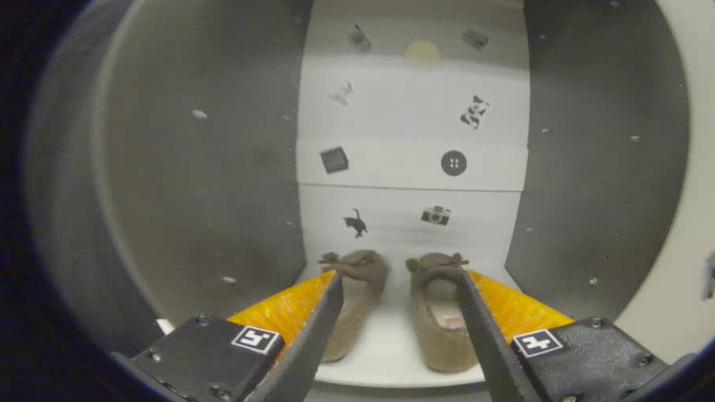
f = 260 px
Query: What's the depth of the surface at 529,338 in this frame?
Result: 6.8 cm
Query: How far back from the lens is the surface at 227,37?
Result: 16.1 cm
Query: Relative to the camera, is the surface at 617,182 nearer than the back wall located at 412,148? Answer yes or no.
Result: Yes
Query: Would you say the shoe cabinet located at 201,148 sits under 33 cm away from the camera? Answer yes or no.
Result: Yes
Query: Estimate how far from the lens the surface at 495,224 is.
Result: 34.3 cm
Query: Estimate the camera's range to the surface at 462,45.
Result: 27.4 cm
